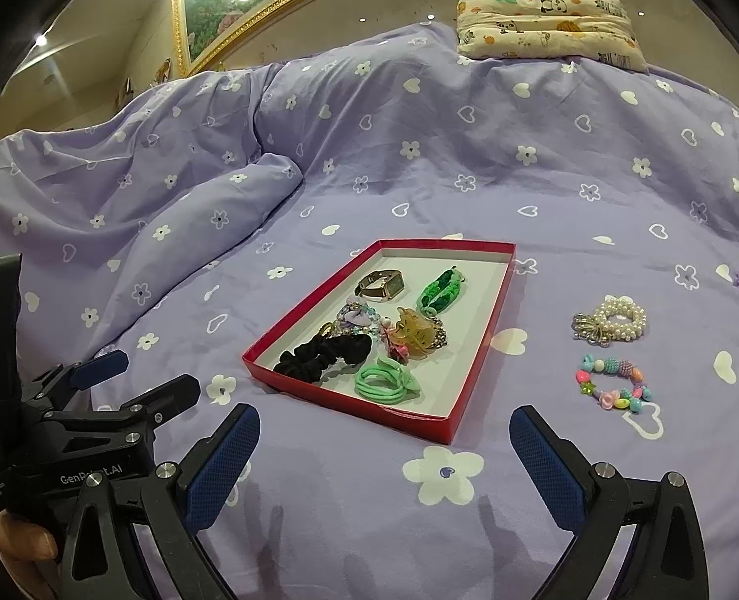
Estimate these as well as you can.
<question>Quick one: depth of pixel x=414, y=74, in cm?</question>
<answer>It's about 51.0 cm away.</answer>
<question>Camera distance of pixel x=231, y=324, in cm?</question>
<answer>Approximately 37.7 cm.</answer>
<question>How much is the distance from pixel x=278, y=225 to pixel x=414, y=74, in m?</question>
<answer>Approximately 0.474 m.</answer>
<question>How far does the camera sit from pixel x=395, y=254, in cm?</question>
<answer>Roughly 46.4 cm.</answer>
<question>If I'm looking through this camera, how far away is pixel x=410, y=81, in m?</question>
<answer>Depth: 0.521 m.</answer>
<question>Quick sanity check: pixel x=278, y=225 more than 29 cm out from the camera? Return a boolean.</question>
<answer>true</answer>
